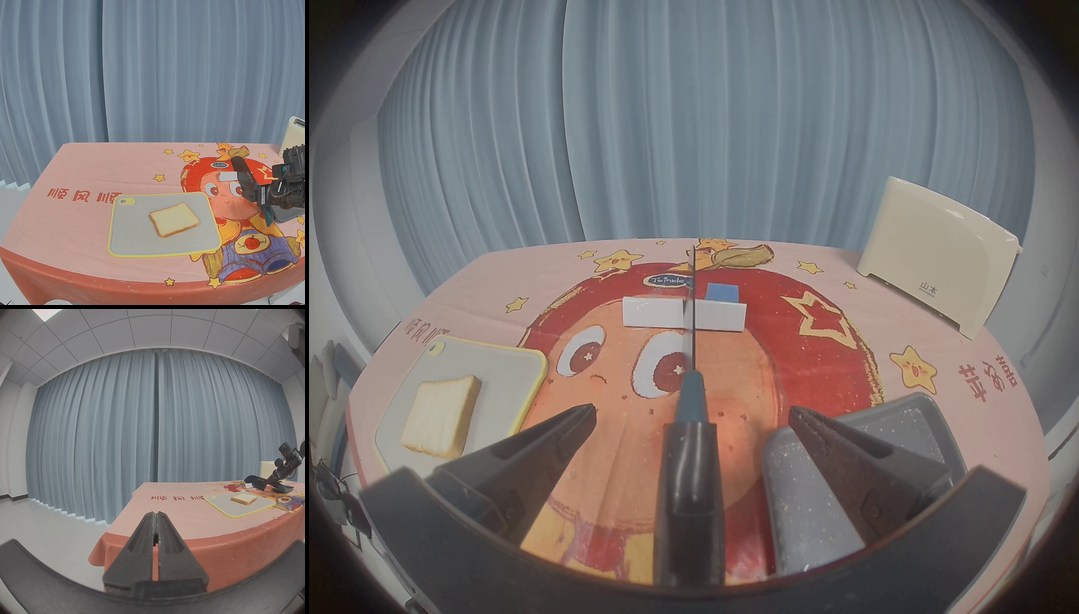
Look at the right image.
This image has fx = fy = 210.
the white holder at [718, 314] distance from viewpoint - 184mm
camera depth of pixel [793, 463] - 97mm
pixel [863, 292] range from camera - 236mm
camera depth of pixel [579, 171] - 693mm
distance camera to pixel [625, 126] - 612mm
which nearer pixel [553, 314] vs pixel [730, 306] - pixel [730, 306]
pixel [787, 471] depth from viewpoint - 94mm
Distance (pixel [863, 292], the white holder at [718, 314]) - 218mm
